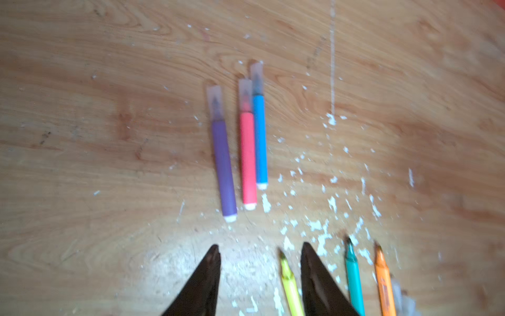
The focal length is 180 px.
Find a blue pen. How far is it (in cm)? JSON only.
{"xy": [256, 67], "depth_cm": 20.7}
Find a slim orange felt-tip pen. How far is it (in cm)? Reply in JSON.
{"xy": [381, 267], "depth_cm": 24.9}
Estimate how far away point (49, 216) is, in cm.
15.2
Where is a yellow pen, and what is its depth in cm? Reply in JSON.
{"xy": [288, 277], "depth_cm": 20.3}
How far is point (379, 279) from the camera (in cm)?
25.2
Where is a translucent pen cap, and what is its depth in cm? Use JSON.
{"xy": [214, 97], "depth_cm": 20.0}
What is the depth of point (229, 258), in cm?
19.6
